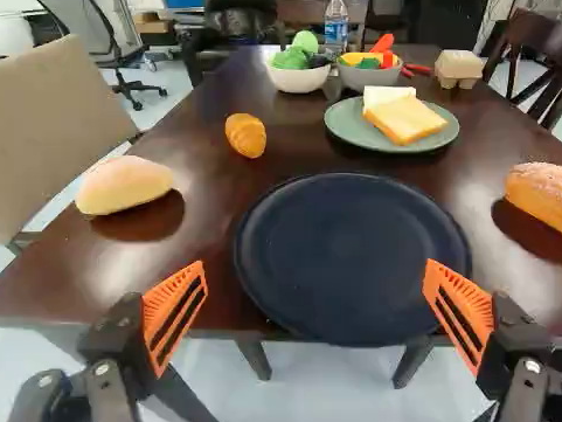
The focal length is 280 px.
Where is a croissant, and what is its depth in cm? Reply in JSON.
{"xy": [247, 135], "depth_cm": 46.6}
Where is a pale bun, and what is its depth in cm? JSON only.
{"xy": [125, 185], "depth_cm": 34.4}
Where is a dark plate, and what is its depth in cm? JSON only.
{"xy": [351, 255], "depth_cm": 31.0}
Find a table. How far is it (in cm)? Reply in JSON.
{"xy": [282, 156], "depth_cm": 47.8}
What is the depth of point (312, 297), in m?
0.267
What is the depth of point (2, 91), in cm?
53.6
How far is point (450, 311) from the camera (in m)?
0.150
